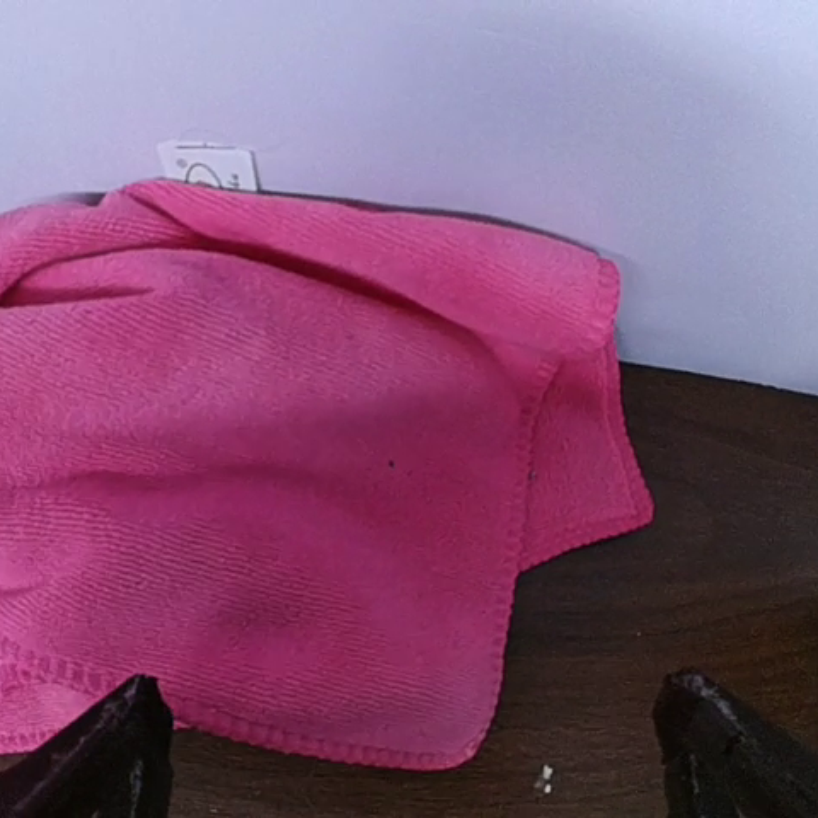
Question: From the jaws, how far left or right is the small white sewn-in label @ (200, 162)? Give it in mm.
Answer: 52 mm left

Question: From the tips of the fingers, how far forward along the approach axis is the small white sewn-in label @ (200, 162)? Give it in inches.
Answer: approximately 3.0 in

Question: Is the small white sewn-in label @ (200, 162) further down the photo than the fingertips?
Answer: no

